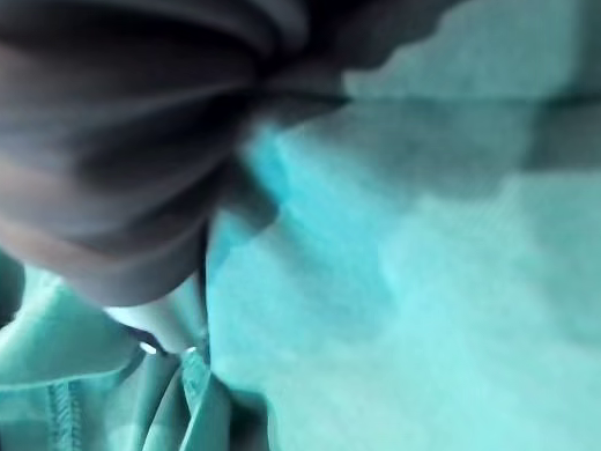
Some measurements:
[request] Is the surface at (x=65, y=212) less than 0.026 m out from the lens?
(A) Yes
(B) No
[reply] (B) No
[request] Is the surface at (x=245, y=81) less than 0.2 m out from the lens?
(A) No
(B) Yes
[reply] (B) Yes
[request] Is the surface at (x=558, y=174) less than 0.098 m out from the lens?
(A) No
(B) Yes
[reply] (B) Yes
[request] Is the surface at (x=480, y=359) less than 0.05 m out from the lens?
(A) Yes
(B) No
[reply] (B) No
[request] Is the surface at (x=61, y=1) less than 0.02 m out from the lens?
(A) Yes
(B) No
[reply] (B) No
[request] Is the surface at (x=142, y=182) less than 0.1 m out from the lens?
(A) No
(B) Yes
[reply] (B) Yes
